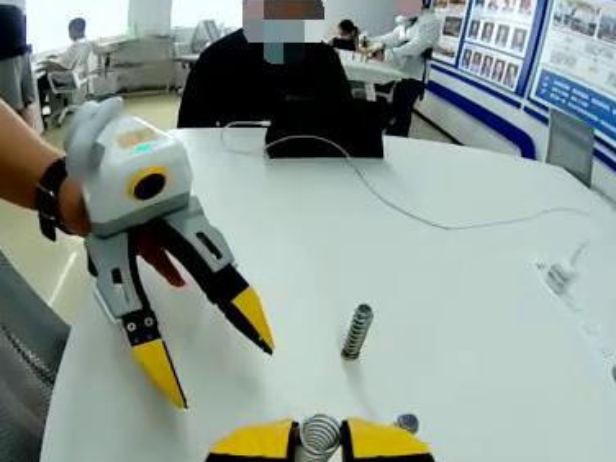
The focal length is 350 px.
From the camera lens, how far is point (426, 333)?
12.30 inches

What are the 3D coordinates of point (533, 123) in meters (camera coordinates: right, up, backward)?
(1.761, 0.890, -2.224)

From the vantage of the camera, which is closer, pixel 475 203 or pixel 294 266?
pixel 294 266

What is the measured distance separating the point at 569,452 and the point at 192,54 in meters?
4.61

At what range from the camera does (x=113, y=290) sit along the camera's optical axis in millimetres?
198

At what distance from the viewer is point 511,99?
2433 mm

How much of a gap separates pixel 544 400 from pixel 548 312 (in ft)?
0.47

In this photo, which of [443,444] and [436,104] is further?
[436,104]

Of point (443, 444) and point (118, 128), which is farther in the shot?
point (443, 444)

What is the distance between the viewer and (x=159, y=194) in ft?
0.71

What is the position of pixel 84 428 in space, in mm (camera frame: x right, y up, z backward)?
(-173, -145, -190)

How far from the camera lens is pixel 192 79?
0.84m

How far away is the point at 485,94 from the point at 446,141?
2.398 ft

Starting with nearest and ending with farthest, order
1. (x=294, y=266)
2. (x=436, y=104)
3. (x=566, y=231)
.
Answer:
1. (x=294, y=266)
2. (x=566, y=231)
3. (x=436, y=104)

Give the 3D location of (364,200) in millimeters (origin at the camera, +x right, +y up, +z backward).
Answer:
(85, 46, -515)

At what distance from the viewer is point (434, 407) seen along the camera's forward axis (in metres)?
0.24

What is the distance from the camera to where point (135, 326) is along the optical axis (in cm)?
19.4

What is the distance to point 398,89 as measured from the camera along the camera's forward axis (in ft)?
7.01

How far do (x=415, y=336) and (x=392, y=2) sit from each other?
4.72 m

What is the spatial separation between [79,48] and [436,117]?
4.12 metres

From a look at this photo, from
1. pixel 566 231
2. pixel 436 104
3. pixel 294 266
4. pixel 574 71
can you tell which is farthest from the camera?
pixel 436 104

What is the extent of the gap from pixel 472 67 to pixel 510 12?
2.525 ft

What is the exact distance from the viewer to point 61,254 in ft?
4.75
